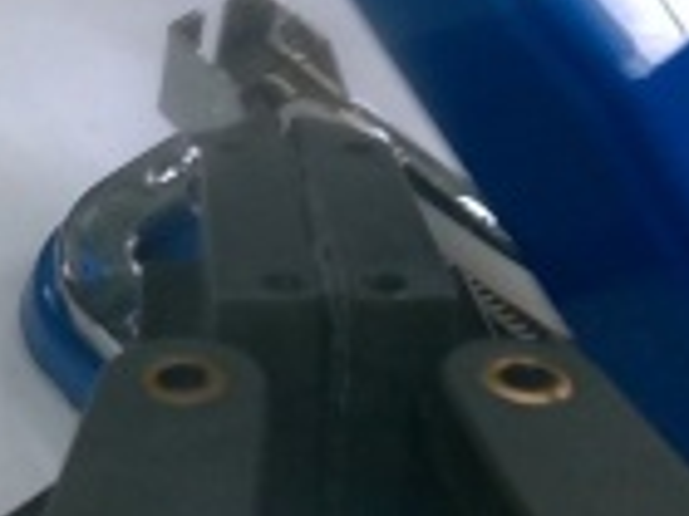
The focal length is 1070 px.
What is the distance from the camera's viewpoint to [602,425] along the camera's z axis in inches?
2.31

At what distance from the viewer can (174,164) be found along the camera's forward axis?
13.8 cm

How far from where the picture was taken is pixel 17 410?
0.133 metres

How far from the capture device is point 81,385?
0.430 feet

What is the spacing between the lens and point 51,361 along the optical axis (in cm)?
13.3

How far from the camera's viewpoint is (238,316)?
6.6 cm

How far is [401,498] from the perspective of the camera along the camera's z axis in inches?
2.81

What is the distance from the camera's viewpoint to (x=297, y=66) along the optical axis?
0.104 meters
